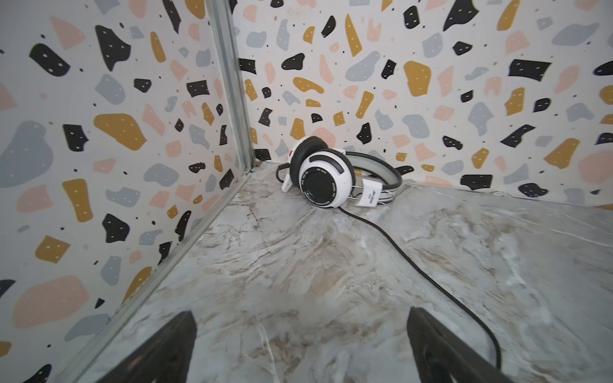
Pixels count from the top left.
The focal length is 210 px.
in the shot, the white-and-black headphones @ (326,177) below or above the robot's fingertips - above
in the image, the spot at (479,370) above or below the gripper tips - below
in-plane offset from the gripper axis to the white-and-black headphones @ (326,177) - right: 0.04 m, down: 0.04 m
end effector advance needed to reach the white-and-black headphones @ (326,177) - 0.27 m
